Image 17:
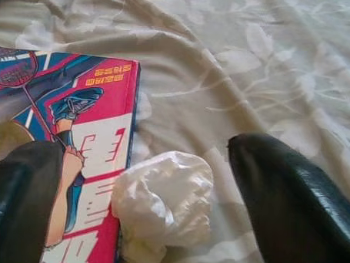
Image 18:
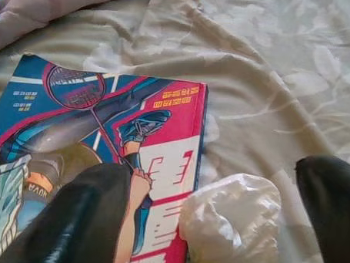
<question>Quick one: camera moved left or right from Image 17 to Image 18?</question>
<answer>Left</answer>
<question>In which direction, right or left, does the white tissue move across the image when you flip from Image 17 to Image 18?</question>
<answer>Right</answer>
